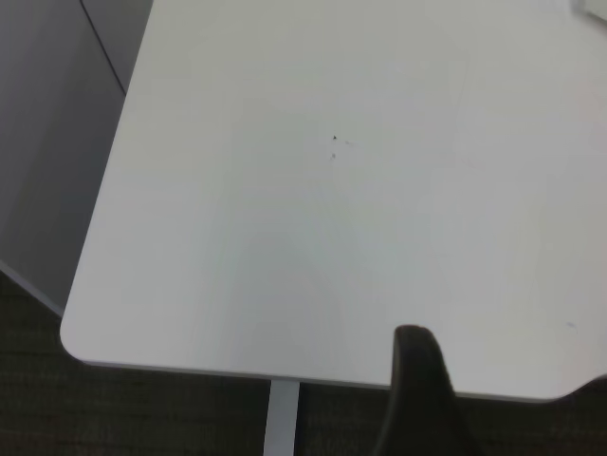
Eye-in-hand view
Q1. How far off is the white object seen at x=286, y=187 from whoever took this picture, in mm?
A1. 542 mm.

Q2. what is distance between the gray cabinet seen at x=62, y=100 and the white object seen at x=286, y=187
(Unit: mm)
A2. 577 mm.

